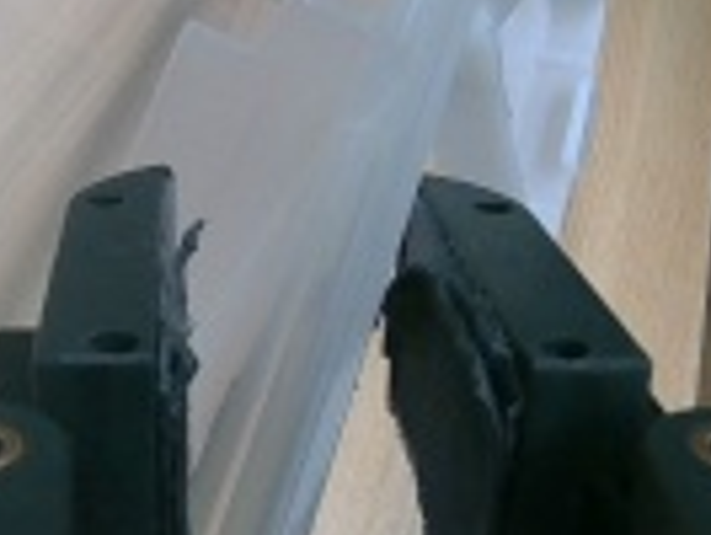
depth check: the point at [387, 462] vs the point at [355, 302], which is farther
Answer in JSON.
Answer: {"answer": "point at [387, 462]"}
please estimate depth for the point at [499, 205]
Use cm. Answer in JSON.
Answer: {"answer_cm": 11}
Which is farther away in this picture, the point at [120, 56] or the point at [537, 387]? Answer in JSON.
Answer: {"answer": "point at [120, 56]"}
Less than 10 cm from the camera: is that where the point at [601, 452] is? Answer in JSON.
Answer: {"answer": true}
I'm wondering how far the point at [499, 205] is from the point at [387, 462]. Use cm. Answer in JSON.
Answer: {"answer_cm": 11}
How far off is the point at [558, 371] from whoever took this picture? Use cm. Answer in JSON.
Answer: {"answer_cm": 8}
